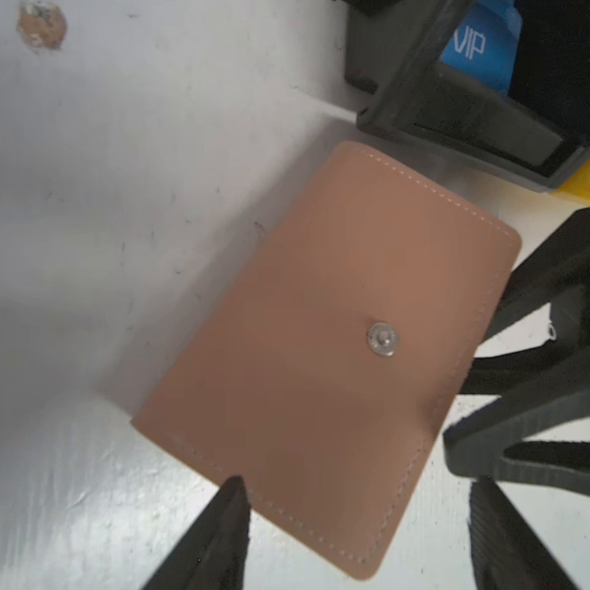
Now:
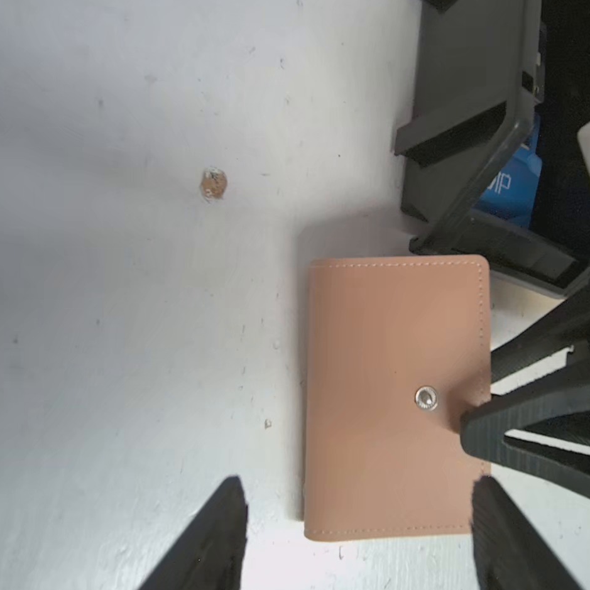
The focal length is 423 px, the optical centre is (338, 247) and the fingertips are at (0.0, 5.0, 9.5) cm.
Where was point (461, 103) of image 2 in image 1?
out of view
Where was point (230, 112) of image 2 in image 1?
out of view
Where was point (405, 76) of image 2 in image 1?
out of view
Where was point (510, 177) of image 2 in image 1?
[484, 37]
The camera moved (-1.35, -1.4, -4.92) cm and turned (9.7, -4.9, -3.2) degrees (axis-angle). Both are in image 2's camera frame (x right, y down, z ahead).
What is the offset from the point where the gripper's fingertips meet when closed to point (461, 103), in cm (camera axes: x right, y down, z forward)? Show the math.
Match in image 1: out of view, so can't triangulate
Depth by eye ~ 18.5 cm
Right of the camera ~ 5.4 cm
Down from the camera ~ -5.9 cm
Offset = (right, down, depth) - fingertips = (5.4, -5.9, 18.5) - (0.0, 5.0, 9.5) = (5.4, -10.9, 9.0) cm
Between the fingers? no
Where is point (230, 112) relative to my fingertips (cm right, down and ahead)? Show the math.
Match in image 1: out of view, so can't triangulate
Depth by eye ~ 17.9 cm
Right of the camera ~ -4.6 cm
Down from the camera ~ -5.4 cm
Offset = (right, down, depth) - fingertips = (-4.6, -5.4, 17.9) - (0.0, 5.0, 9.5) = (-4.6, -10.4, 8.4) cm
Between the fingers? no
